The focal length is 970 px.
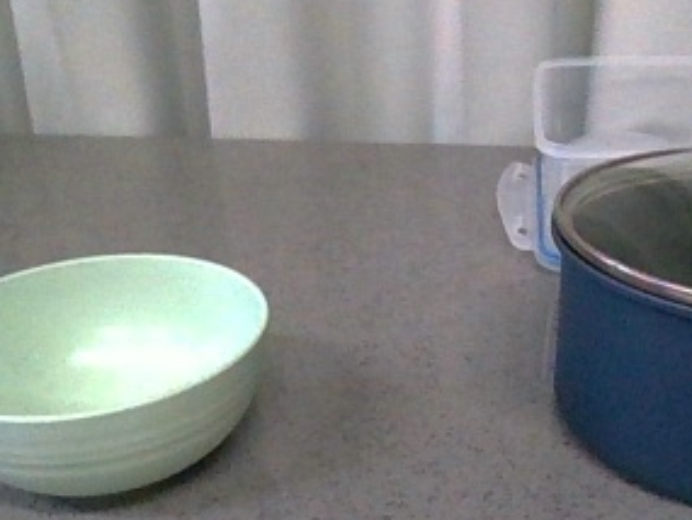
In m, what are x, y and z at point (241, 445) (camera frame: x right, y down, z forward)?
(-0.043, 0.078, 0.403)

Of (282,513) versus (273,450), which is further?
(273,450)

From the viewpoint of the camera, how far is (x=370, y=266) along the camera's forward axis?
570 mm

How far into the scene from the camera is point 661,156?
44.0 centimetres

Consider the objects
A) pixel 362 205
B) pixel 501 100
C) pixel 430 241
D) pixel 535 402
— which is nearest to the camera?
pixel 535 402

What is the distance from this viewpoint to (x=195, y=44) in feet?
2.653

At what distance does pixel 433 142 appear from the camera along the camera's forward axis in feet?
2.570

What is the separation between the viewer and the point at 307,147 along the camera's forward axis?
0.777m

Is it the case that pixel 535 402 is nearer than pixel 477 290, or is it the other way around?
pixel 535 402

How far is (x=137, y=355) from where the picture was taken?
445 millimetres

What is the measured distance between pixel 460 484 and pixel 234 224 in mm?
315

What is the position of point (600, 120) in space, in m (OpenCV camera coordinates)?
(0.195, -0.106, 0.740)

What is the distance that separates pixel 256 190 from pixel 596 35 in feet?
0.927

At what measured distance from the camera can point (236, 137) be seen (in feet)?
2.655

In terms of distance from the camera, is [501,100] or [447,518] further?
[501,100]

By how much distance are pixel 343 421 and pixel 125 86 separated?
478mm

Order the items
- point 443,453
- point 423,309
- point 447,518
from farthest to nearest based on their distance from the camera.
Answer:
1. point 423,309
2. point 443,453
3. point 447,518

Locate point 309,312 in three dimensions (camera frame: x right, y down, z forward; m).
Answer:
(-0.018, 0.028, 0.516)

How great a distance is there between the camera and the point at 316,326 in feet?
1.641

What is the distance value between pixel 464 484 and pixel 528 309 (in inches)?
6.24

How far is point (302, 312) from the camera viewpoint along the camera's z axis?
1.694 ft

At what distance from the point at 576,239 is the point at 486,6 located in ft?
1.348

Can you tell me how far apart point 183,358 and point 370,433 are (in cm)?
9.4
